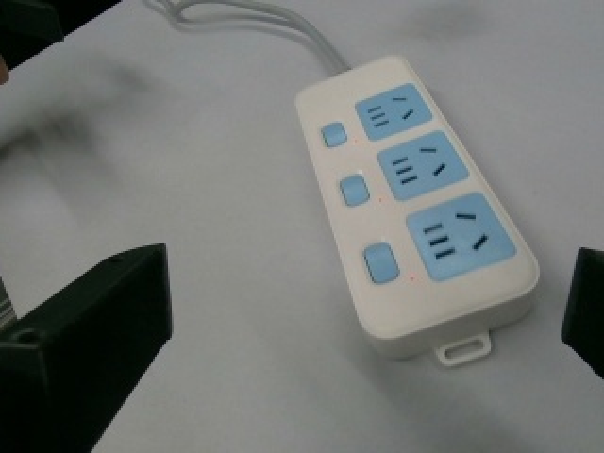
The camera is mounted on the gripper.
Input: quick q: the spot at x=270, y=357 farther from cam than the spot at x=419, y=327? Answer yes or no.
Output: yes
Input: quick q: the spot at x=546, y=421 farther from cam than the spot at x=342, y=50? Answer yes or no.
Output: no
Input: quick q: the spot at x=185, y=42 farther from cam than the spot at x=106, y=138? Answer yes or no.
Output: yes
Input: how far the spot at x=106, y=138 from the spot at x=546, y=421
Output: 35.5 cm
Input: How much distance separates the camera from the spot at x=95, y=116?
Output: 37.8 cm
